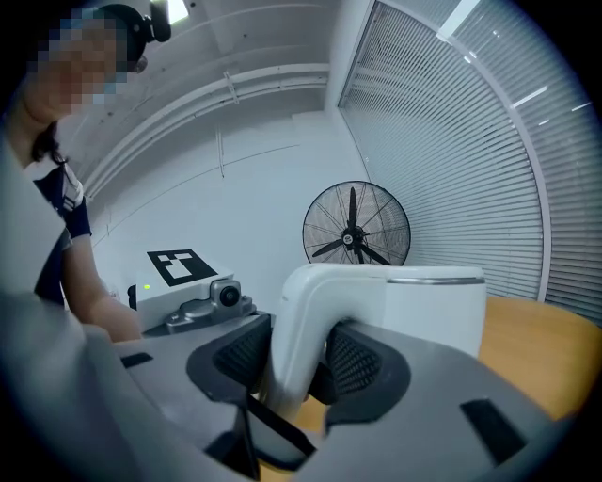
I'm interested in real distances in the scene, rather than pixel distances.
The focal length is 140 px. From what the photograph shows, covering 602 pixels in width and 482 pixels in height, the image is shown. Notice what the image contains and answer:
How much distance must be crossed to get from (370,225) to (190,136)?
7.604ft

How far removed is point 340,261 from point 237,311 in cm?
98.8

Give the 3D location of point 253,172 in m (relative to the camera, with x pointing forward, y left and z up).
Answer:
(1.339, 0.492, 0.720)

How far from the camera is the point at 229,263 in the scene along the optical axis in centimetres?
130.4

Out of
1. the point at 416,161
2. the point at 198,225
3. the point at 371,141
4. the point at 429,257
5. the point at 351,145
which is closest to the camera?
the point at 416,161

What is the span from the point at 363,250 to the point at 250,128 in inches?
69.86

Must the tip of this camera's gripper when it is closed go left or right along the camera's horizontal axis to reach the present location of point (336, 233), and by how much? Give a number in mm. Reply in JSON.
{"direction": "right", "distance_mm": 259}

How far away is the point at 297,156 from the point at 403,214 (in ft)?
3.826

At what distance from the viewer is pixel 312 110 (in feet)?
4.559

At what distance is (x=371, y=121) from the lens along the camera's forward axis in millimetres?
844

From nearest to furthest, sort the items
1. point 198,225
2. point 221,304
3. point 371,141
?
point 221,304 < point 371,141 < point 198,225

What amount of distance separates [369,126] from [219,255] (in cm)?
176.7

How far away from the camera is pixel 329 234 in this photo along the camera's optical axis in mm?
1033

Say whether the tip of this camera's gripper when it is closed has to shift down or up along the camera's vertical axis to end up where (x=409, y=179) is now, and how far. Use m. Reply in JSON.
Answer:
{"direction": "up", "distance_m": 0.452}

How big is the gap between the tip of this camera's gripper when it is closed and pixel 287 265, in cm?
124.1

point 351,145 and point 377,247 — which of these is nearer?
point 377,247

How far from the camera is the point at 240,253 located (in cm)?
131.2

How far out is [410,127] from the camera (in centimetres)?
56.0

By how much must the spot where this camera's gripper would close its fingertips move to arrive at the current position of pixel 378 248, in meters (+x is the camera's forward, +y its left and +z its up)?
(0.758, -0.513, 0.017)

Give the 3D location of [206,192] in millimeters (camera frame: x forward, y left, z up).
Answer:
(1307, 1010, 534)

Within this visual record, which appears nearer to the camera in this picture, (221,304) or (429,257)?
(221,304)

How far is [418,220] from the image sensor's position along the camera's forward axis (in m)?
0.754

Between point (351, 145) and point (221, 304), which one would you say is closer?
point (221, 304)

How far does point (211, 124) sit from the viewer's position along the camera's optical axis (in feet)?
4.341

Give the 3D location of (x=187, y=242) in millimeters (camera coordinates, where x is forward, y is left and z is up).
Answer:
(1284, 1213, 2)

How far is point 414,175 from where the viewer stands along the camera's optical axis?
0.682 metres

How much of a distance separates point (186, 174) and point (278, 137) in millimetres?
1148
